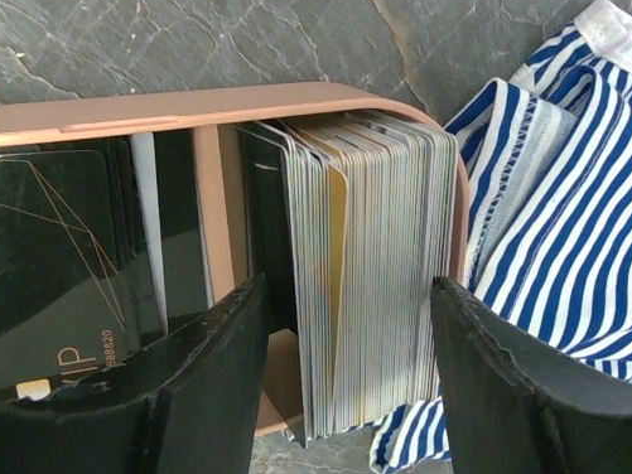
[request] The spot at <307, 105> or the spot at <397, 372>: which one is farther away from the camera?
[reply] spot at <397, 372>
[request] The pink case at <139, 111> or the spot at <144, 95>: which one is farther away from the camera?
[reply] spot at <144, 95>
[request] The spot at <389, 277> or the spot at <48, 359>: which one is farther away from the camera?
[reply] spot at <48, 359>
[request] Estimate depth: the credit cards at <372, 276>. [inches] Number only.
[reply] 5.6
